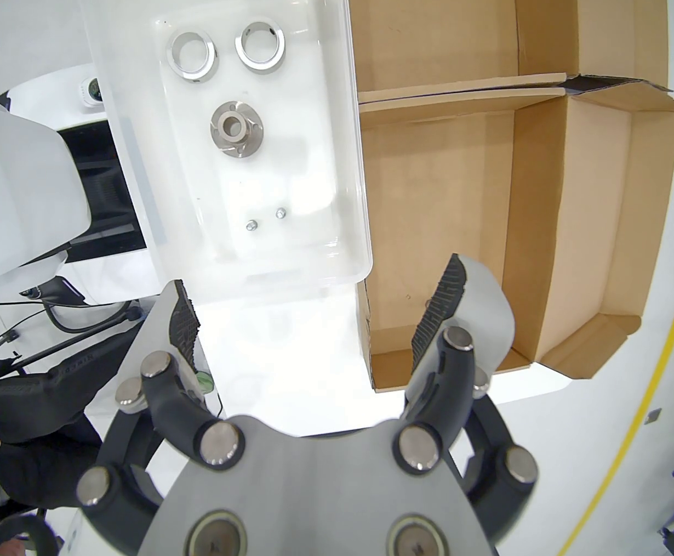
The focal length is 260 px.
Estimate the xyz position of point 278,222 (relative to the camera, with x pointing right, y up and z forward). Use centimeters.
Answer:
(-7.5, 6.7, 31.5)

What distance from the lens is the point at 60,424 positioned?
0.617 meters

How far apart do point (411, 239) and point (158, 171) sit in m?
0.311

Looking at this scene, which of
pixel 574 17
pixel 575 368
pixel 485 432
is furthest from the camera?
pixel 575 368

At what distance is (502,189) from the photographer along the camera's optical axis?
32.6cm

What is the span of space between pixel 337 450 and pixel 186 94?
34.8 centimetres

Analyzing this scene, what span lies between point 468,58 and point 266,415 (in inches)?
21.87

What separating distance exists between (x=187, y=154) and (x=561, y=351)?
1.764ft

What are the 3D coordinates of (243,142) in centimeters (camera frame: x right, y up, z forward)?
(-10.2, 14.6, 26.9)

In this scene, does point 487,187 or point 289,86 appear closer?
point 289,86

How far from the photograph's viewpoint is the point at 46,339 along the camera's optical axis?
1.056m

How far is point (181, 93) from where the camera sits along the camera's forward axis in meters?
0.256

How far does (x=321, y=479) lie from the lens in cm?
5.4

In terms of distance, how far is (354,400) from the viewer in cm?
42.5

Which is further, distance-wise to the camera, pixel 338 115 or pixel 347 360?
pixel 347 360

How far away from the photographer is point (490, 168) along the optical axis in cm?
31.5

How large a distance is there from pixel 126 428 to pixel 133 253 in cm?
72.3

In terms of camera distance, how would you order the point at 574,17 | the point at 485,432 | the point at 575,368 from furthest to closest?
the point at 575,368 > the point at 574,17 > the point at 485,432

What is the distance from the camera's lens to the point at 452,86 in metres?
0.223

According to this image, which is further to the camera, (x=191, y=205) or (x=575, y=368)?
(x=575, y=368)

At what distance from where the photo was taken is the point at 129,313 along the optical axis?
0.964 meters

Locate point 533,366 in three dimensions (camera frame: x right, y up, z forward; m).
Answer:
(0.321, -0.146, 0.433)

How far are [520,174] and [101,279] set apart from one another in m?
0.920
